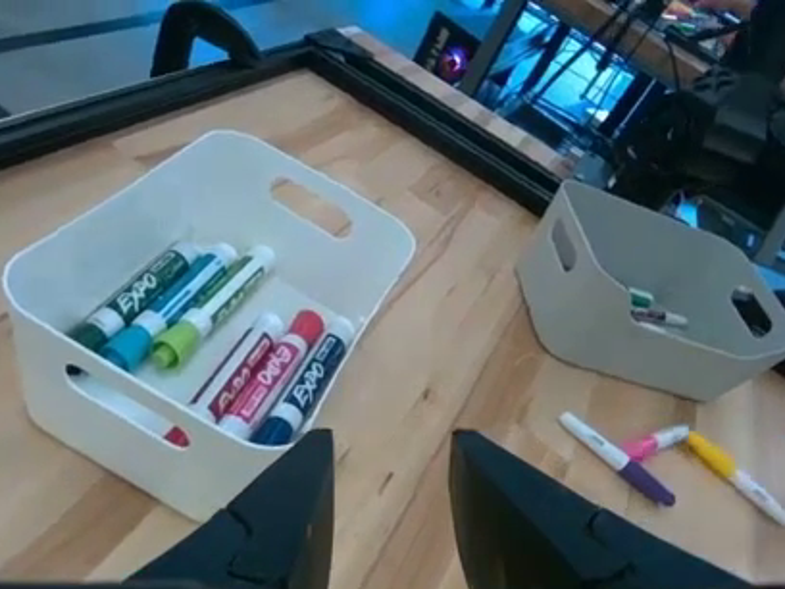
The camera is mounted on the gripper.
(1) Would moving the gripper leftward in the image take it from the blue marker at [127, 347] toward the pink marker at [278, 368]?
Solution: No.
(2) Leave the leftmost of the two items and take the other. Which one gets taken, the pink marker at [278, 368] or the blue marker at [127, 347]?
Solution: The pink marker.
